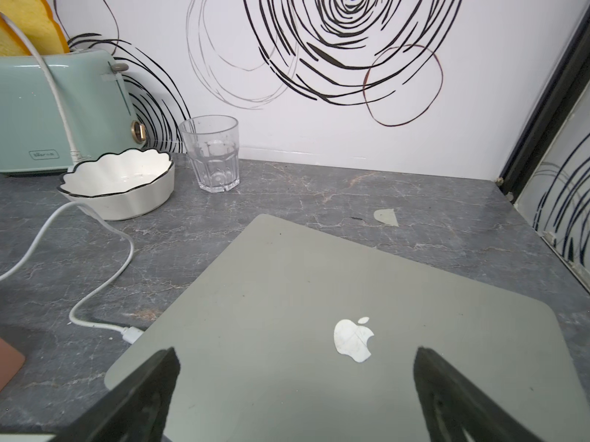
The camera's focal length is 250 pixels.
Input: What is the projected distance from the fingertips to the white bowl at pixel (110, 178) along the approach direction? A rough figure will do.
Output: 31 centimeters
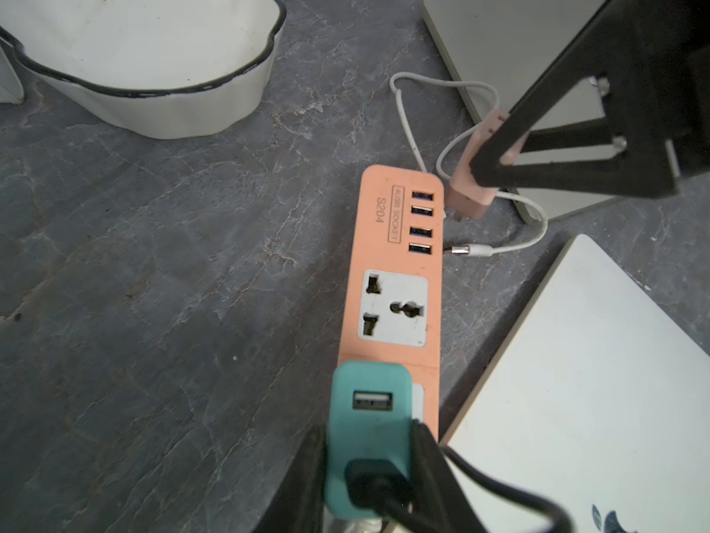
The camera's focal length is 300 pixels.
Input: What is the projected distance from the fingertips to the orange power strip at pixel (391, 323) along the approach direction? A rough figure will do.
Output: 6 centimeters
